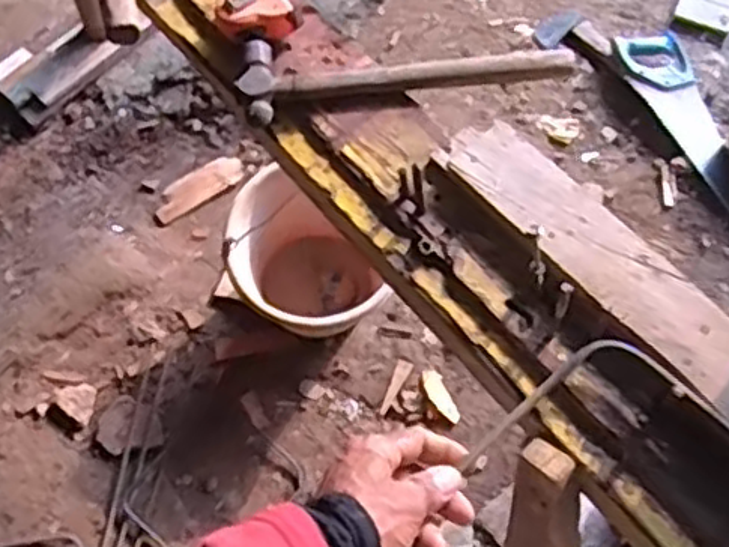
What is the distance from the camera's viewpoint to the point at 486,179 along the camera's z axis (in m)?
0.671

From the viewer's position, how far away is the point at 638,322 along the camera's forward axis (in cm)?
60.9

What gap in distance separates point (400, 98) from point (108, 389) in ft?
3.242

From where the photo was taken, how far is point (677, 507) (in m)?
0.573

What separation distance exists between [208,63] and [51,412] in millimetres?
950

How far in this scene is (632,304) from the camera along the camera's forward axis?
2.018 ft

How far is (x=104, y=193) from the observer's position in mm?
1746

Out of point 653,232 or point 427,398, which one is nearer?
point 427,398

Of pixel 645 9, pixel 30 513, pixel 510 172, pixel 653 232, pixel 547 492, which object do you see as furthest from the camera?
pixel 645 9

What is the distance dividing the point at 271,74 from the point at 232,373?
0.895 meters

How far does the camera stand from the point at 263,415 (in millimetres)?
1524

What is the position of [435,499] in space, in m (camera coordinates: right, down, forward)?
(0.044, 0.140, 0.541)

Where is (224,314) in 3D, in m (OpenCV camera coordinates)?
(-0.255, 0.075, 1.604)

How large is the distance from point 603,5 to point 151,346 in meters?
1.230

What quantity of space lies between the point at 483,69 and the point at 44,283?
1.161 m

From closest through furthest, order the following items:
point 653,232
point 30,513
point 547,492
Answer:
1. point 547,492
2. point 30,513
3. point 653,232

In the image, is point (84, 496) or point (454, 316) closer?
point (454, 316)

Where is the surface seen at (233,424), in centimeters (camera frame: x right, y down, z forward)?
(-22.1, 25.6, 148.9)

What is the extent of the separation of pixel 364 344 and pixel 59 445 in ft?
1.797

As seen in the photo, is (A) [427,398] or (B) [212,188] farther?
(B) [212,188]

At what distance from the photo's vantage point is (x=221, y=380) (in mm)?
1540

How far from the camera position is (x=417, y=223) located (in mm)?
682

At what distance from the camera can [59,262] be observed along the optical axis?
1.681m
